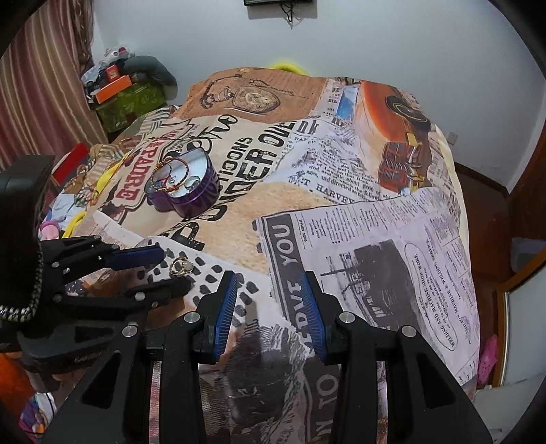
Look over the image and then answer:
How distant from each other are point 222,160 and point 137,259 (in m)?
0.194

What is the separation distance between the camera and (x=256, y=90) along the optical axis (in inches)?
20.47

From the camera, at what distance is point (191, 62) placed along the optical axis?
3.724 feet

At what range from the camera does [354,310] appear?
0.512 feet

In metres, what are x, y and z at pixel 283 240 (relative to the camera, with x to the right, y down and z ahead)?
(0.016, 0.013, 0.194)

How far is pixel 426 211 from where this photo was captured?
0.222m

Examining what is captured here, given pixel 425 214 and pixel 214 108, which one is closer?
pixel 425 214

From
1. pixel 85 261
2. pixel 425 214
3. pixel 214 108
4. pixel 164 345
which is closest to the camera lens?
pixel 164 345

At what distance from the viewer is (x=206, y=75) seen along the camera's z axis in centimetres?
121.5

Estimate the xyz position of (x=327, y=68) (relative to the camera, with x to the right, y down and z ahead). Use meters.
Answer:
(0.375, -0.960, 0.989)

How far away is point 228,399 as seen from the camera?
0.097 m

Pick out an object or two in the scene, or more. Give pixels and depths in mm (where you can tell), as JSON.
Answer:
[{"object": "ring", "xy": [180, 266]}, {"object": "tin", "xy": [186, 191], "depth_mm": 240}]

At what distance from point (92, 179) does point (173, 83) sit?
45.89 inches

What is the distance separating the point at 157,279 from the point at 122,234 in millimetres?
124

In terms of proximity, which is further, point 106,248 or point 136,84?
point 136,84

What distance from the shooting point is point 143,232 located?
0.794ft

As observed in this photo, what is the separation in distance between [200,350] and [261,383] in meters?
0.076

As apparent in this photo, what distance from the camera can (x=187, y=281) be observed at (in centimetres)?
15.8
